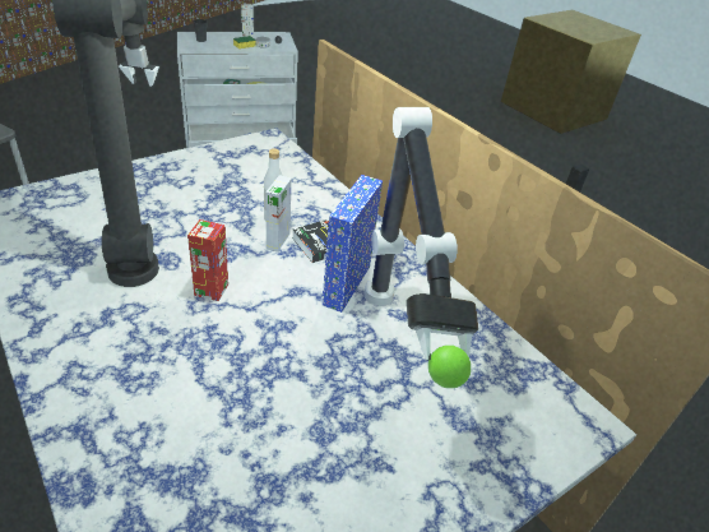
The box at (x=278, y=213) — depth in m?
1.5
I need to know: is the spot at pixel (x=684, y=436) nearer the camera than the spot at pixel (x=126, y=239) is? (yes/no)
No
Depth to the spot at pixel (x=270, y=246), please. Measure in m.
1.6
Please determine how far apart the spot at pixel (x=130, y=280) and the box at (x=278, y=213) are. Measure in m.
0.4
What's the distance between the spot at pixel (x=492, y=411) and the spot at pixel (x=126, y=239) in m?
1.0
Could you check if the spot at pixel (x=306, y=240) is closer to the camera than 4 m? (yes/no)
Yes
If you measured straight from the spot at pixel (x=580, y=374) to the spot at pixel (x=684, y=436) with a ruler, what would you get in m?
1.0
